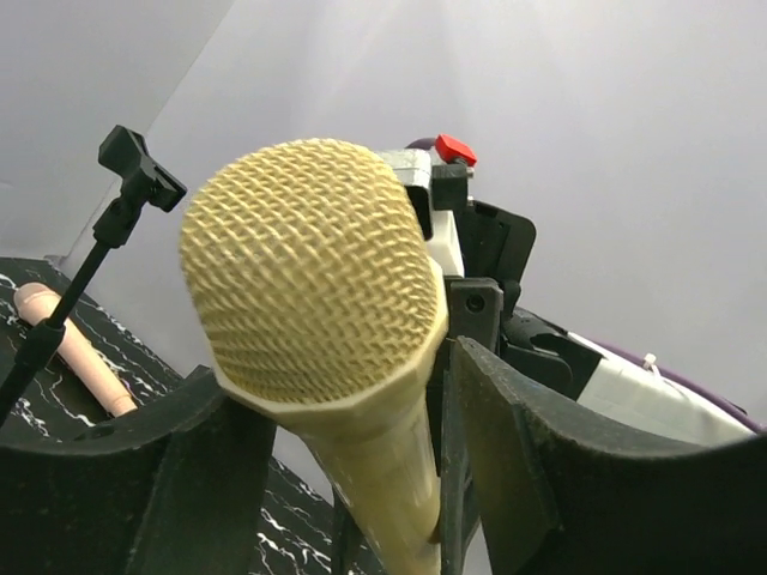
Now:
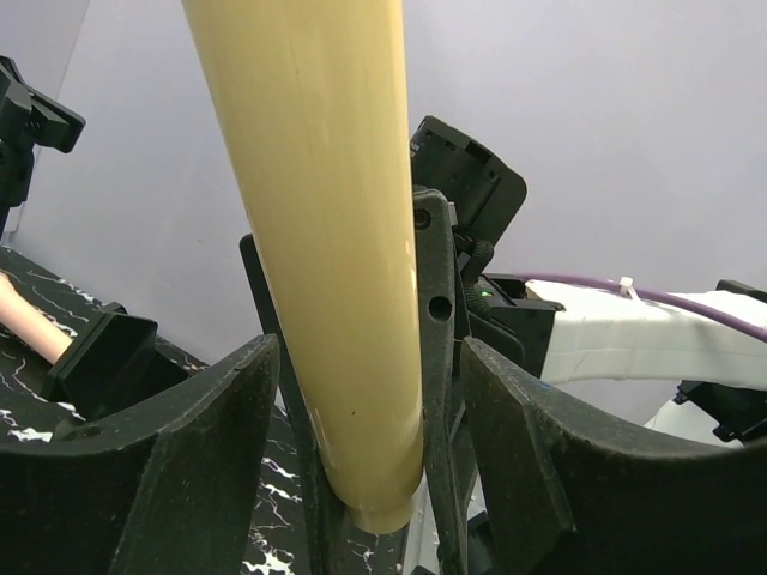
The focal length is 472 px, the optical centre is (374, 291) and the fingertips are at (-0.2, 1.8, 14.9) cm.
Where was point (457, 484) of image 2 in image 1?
[463, 524]
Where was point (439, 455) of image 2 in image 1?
[451, 498]
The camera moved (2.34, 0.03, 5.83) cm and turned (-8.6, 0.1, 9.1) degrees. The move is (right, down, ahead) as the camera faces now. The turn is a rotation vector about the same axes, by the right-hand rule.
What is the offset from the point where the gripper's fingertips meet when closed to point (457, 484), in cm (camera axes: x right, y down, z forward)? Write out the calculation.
Same point in image 1: (463, 524)
Lens distortion: small
With the camera's turn undone = (463, 524) rotated by (8.6, -0.1, -9.1) degrees = (485, 426)
Shift in y = 426 - 484 = -58 px
Pixels from centre = 426 - 291 = 135 px
Depth = (focal length · move down - pixels from centre · move ahead) / shift = (472 · 0.03 - 135 · 5.83) / (-58) = (14.16 - 787.05) / (-58) = -772.89 / (-58) = 13.3 cm
Right of the camera = (x - centre x) · depth / focal length = (457 - 374) · 13.3 / 472 = 2.3 cm
Down from the camera = (y - centre y) · depth / focal length = (484 - 291) · 13.3 / 472 = 5.4 cm
From the fingertips = (right, down, depth) - fingertips = (2.3, 5.4, 13.3) - (-0.2, 1.8, 14.9) = (2.5, 3.6, -1.6) cm
Between the fingers? maybe
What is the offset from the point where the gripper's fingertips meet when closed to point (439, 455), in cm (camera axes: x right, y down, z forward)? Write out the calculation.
Same point in image 1: (451, 498)
Lens distortion: small
With the camera's turn undone = (451, 498) rotated by (8.6, -0.1, -9.1) degrees = (471, 405)
Shift in y = 405 - 455 = -50 px
Pixels from centre = 405 - 291 = 114 px
Depth = (focal length · move down - pixels from centre · move ahead) / shift = (472 · 0.03 - 114 · 5.83) / (-50) = (14.16 - 664.62) / (-50) = -650.46 / (-50) = 13.0 cm
Right of the camera = (x - centre x) · depth / focal length = (439 - 374) · 13.0 / 472 = 1.8 cm
Down from the camera = (y - centre y) · depth / focal length = (455 - 291) · 13.0 / 472 = 4.5 cm
From the fingertips = (right, down, depth) - fingertips = (1.8, 4.5, 13.0) - (-0.2, 1.8, 14.9) = (2.0, 2.7, -1.9) cm
Between the fingers? maybe
